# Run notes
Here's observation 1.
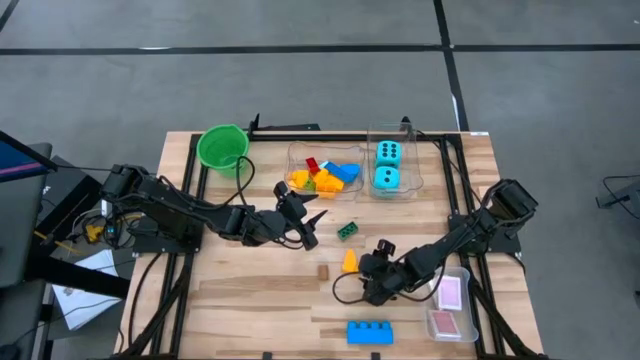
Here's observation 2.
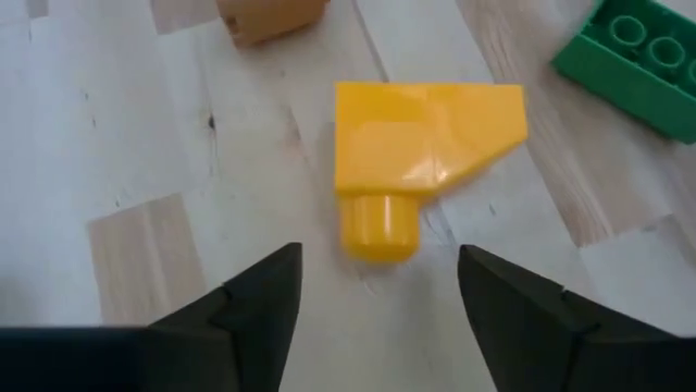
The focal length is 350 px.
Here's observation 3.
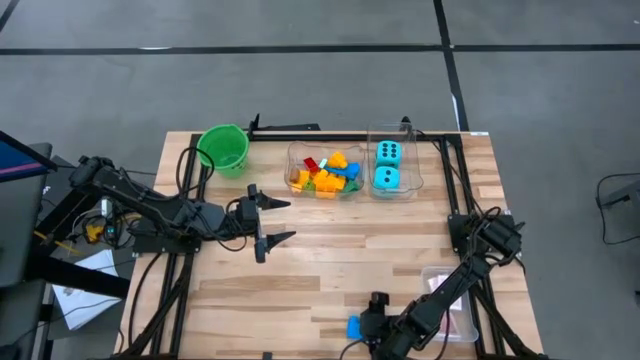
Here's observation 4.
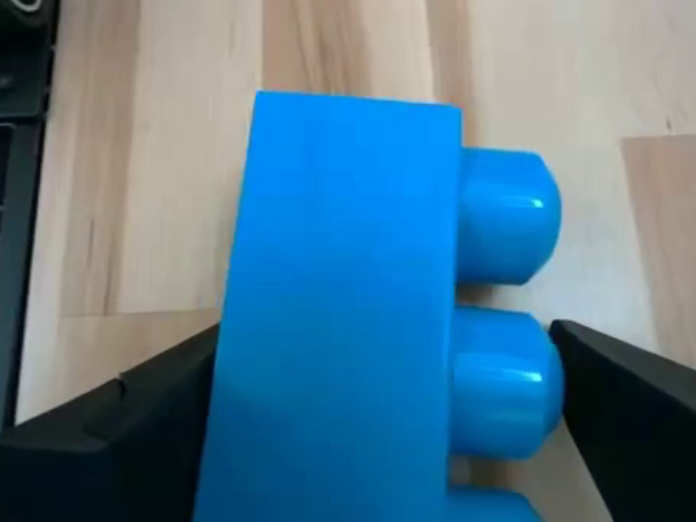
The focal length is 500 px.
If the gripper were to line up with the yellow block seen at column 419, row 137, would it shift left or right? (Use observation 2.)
Right.

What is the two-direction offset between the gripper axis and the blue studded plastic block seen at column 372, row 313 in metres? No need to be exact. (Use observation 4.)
0.01 metres left / 0.02 metres up.

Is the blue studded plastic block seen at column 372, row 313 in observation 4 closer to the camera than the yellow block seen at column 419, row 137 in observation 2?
Yes.

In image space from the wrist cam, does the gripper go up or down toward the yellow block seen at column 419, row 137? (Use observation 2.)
Up.

